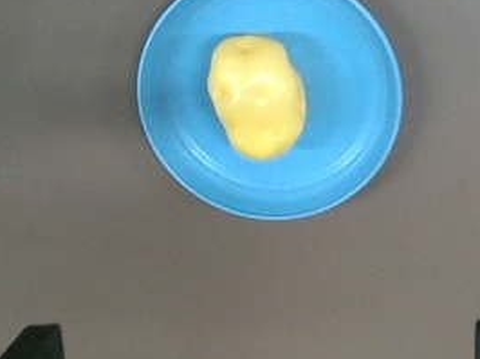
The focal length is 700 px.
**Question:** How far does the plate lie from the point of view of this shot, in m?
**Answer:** 0.535m

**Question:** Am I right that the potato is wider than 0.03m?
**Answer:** yep

